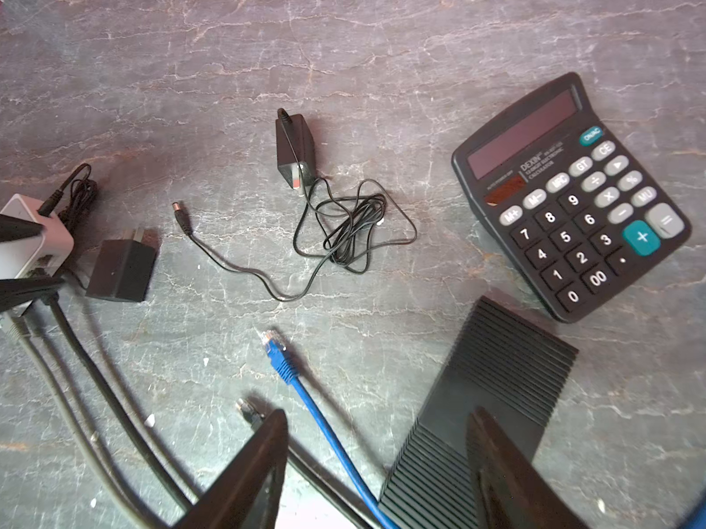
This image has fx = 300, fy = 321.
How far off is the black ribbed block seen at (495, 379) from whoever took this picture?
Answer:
Roughly 0.185m.
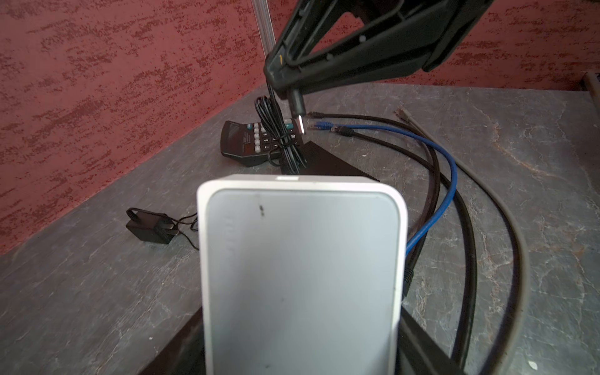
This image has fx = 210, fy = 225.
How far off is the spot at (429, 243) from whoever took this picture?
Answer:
Roughly 0.224m.
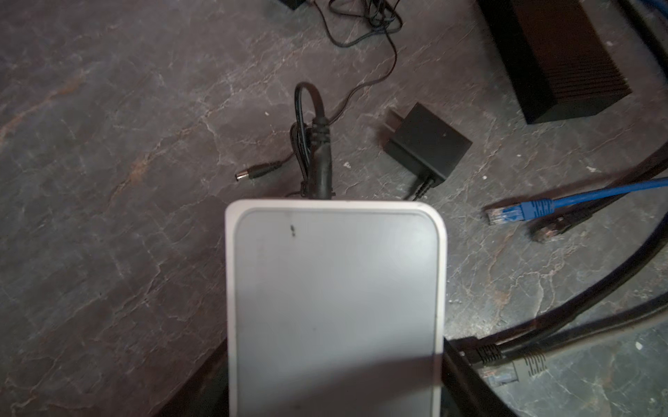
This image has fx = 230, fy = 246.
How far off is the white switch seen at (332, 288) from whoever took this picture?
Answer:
Roughly 0.074m.
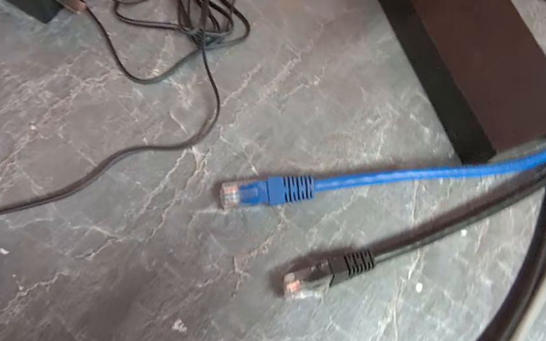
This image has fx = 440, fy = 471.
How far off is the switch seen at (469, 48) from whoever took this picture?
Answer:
Roughly 0.236m.
